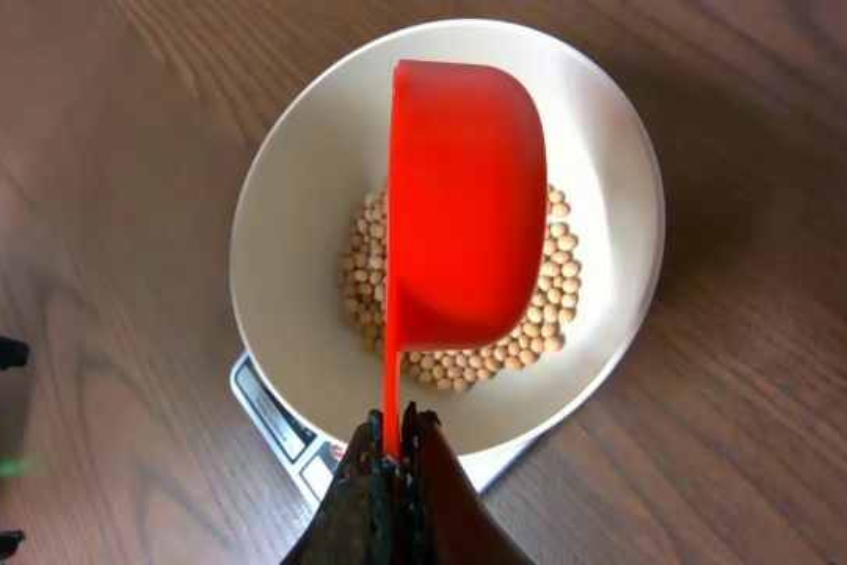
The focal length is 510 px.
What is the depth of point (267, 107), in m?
0.374
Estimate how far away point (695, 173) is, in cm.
24.4
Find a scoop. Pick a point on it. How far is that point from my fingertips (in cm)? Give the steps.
Where the fingertips would meet: at (381, 467), depth ≈ 9.5 cm
Scoop: at (469, 164), depth ≈ 9.3 cm
Forward = object depth - fingertip depth = 9.3 - 9.5 = -0.2 cm
Right of the fingertips ≈ 1.6 cm
Down from the fingertips ≈ -5.6 cm
Distance = sqrt(forward^2 + right^2 + down^2) = sqrt((-0.2)^2 + 1.6^2 + (-5.6)^2) = 5.8 cm
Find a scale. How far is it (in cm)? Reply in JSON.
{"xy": [309, 454], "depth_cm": 28.7}
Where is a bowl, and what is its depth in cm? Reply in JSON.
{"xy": [319, 165], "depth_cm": 24.3}
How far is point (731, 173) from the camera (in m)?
0.238
